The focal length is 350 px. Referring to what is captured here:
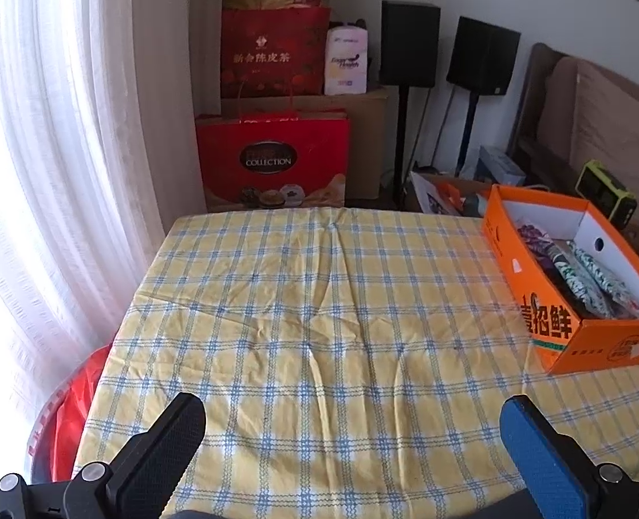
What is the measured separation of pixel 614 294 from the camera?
0.260 meters

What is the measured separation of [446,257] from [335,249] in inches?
5.29

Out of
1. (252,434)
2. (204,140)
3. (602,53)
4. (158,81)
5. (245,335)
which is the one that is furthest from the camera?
(602,53)

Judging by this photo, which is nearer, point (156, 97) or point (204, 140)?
point (156, 97)

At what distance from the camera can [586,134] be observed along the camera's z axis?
0.755 m

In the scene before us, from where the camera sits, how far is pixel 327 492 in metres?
0.200

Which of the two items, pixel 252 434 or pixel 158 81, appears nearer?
pixel 252 434

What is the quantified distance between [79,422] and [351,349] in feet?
1.236

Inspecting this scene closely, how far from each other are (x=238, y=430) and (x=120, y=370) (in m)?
0.136

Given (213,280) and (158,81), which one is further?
(158,81)

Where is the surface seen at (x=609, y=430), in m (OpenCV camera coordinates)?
(0.262, 0.149, 0.211)

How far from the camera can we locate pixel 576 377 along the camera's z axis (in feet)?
0.864

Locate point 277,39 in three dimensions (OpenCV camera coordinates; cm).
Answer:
(-9.6, -45.8, 63.0)

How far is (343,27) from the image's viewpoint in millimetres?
650

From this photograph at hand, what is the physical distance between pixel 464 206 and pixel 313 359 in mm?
650

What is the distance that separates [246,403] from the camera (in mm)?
261

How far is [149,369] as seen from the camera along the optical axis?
28.5 cm

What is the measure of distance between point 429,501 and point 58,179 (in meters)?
0.481

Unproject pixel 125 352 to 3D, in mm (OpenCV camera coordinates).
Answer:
(-193, 85, 300)

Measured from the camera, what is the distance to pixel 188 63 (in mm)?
470

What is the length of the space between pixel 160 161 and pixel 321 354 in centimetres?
37.6

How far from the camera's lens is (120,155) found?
361 millimetres

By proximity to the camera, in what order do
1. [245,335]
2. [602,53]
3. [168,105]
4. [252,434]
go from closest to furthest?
[252,434], [245,335], [168,105], [602,53]
